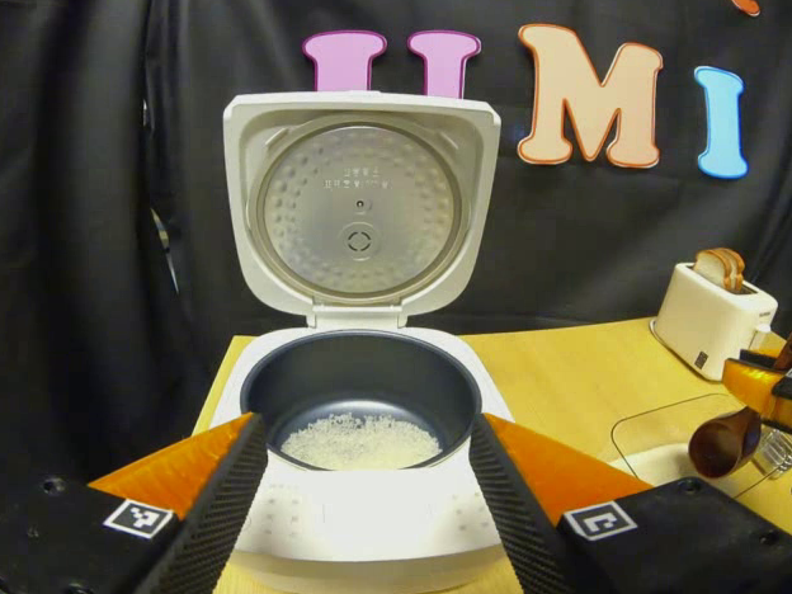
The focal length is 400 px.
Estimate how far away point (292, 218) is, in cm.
34.9
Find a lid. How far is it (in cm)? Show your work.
Position in the image: (358, 165)
Edges: (230, 208), (486, 208)
Span in the image = 486 - 230 = 256 px
Actual span: about 22.4 cm
Distance from the camera = focal length * actual span / span in the image = 400 * 22.4 / 256 = 35.0 cm
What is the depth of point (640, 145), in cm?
63.3
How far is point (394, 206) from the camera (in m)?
0.35
